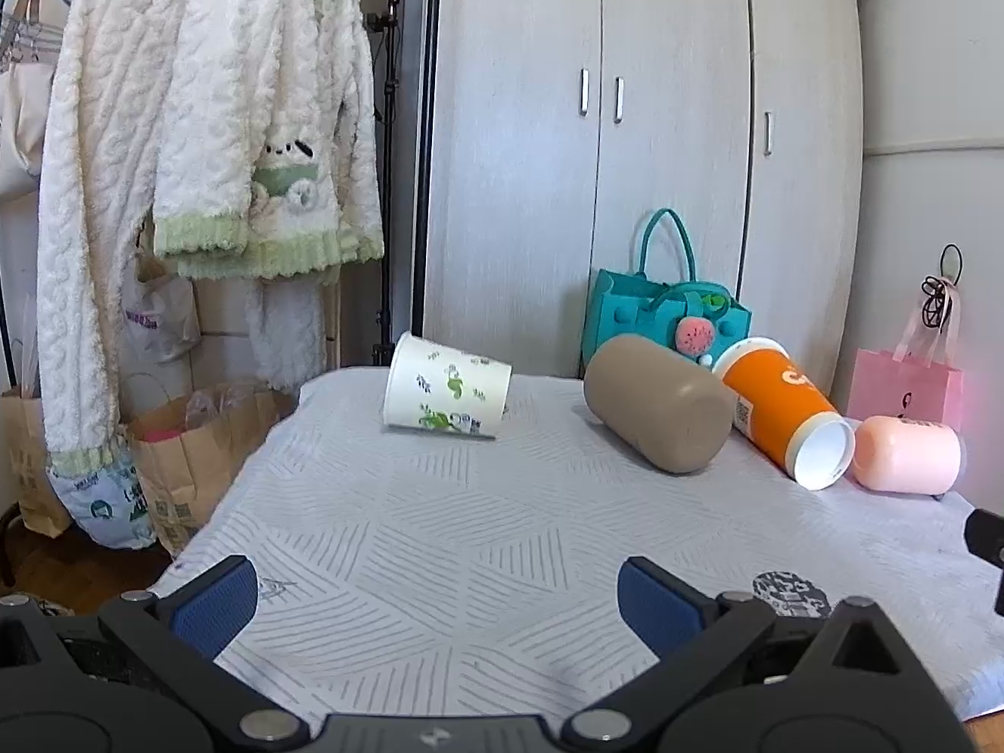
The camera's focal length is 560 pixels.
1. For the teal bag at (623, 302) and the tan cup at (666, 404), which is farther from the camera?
The teal bag
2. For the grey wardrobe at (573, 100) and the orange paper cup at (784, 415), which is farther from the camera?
The grey wardrobe
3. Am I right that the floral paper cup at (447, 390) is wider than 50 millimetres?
Yes
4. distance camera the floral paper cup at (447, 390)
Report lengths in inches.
14.6 inches
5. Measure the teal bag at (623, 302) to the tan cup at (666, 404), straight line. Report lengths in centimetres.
60.4 centimetres
